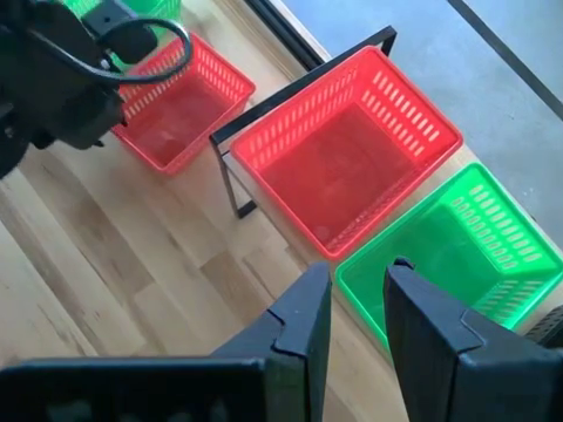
I'm checking: the green basket located at x=458, y=265 further than 20 centimetres from the camera?
yes
Which one's nearer, pixel x=176, y=134 or pixel x=503, y=307?
pixel x=503, y=307
What depth would a depth sensor at the camera report for pixel x=45, y=127, in centimeters? Say it as you would aloud.
twenty-eight centimetres
How far from the camera would you say pixel x=555, y=213 is, in centimeters? Say it as you would aloud.
one hundred fifty-one centimetres
For pixel x=432, y=145 and pixel x=99, y=156, whose distance to the camera is larger?
pixel x=99, y=156
what depth is pixel x=80, y=277 at
Answer in centimeters. Say it as you would aloud.
forty-five centimetres
